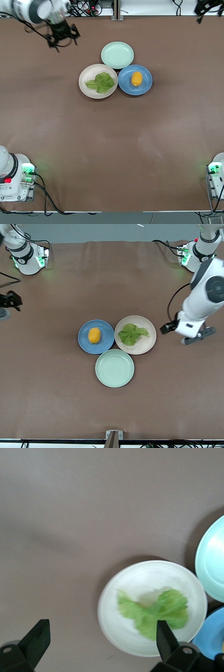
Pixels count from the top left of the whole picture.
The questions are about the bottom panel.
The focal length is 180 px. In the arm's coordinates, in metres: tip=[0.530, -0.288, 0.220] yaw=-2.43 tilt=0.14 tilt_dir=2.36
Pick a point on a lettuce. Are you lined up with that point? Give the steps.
Lettuce: pixel (155, 609)
Where the gripper would land: (108, 567)
Error right in the picture: about 0.101 m
Error up in the picture: about -0.095 m
Picture right, in the arm's axes = (cos(yaw), sin(yaw)) = (cos(-2.43), sin(-2.43)) = (-0.757, -0.653)
Picture up, in the arm's axes = (-sin(yaw), cos(yaw)) = (0.653, -0.757)
Move = error right * picture right + error up * picture up = 0.101 * (-0.757, -0.653) + (-0.095) * (0.653, -0.757) = (-0.138, 0.006) m
Goal = tip + move = (0.530, -0.288) + (-0.138, 0.006) = (0.392, -0.282) m
Length of the move = sqrt((-0.138)^2 + 0.006^2) = 0.138 m
Lined up (within 0.02 m)? 0.138 >= 0.02, so no
